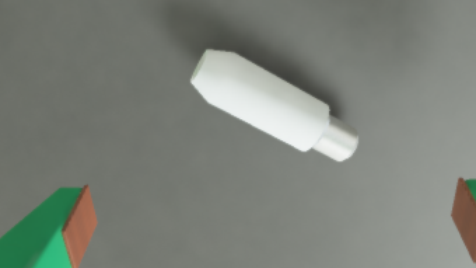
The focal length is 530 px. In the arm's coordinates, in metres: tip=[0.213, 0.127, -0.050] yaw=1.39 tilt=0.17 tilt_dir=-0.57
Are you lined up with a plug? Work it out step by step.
Plug: at (272, 104)
Where the gripper would land: (278, 133)
Offset right in the picture ≈ -0.001 m
Offset up in the picture ≈ 0.021 m
Picture right, in the arm's axes = (cos(yaw), sin(yaw)) = (cos(1.39), sin(1.39)) = (0.180, 0.984)
Picture up, in the arm's axes = (-sin(yaw), cos(yaw)) = (-0.984, 0.180)
Move = offset right · picture right + offset up · picture up = -0.001 · (0.180, 0.984) + 0.021 · (-0.984, 0.180) = (-0.021, 0.003) m
Target = tip + move = (0.213, 0.127) + (-0.021, 0.003) = (0.192, 0.130) m
Distance to move = √((-0.021)² + 0.003²) = 0.021 m
Lined up (within 0.02 m)? 0.021 ≥ 0.02, so no
